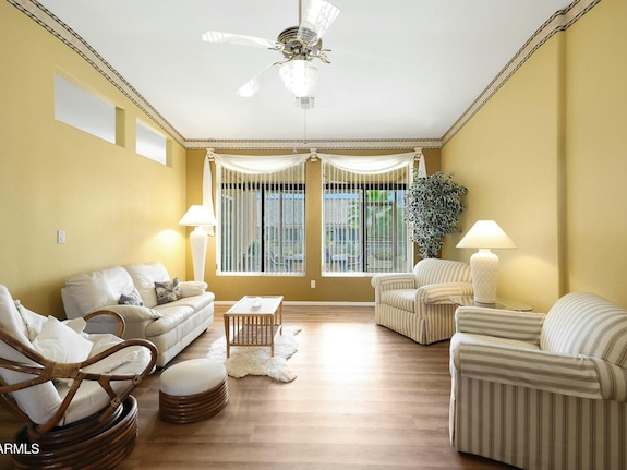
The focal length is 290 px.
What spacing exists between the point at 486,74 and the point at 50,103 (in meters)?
4.13

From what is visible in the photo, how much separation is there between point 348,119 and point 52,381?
13.3 feet

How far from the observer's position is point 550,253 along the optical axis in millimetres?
2390

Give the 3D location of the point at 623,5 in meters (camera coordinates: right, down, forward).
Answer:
(1.93, -1.43, 1.81)

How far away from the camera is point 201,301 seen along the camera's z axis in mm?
3304

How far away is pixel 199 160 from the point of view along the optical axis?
5036mm

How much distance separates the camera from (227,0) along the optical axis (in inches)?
81.3

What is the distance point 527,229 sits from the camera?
270 cm

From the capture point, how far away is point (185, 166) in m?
5.03

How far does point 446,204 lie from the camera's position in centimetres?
401

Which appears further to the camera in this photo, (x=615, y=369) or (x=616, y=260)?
(x=616, y=260)

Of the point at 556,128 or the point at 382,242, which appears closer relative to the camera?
the point at 556,128

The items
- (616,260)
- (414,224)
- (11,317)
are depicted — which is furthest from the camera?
(414,224)

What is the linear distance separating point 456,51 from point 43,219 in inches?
152

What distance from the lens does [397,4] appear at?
83.3 inches

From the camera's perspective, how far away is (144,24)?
7.56 feet

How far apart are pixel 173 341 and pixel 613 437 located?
3042 millimetres

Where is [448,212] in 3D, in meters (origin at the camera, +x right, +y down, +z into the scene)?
(1.87, -0.31, 3.99)

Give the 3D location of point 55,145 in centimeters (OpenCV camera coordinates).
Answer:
(-220, -76, 241)

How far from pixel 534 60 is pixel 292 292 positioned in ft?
13.9

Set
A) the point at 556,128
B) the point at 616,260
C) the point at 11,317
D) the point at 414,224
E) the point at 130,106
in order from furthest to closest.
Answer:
the point at 414,224 → the point at 130,106 → the point at 556,128 → the point at 616,260 → the point at 11,317

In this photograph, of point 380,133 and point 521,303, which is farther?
point 380,133

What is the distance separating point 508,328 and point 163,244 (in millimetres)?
4292
